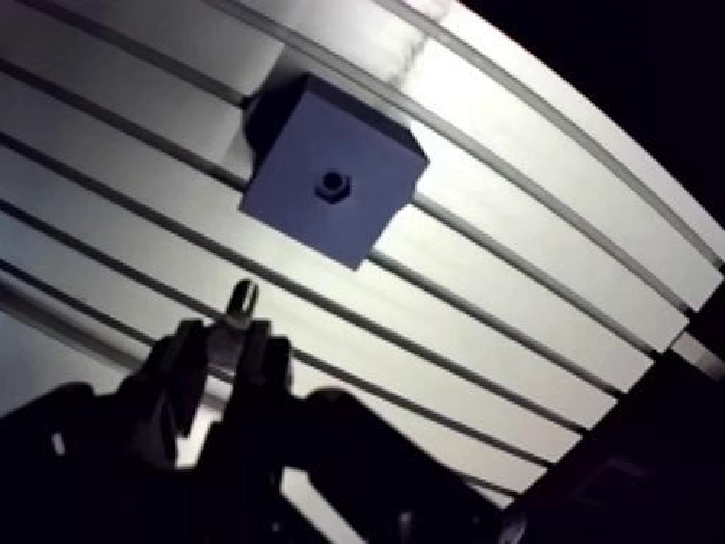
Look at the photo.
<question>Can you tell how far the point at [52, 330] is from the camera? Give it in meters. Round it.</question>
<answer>approximately 0.39 m</answer>
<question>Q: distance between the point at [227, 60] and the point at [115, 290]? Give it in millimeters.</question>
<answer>approximately 190 mm</answer>
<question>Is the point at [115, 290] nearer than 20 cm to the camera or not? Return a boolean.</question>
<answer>false</answer>
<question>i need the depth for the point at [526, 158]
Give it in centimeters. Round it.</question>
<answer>approximately 36 cm</answer>
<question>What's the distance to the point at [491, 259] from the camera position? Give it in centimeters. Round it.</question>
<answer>approximately 39 cm</answer>
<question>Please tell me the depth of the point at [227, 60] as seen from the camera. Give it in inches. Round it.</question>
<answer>approximately 12 in</answer>
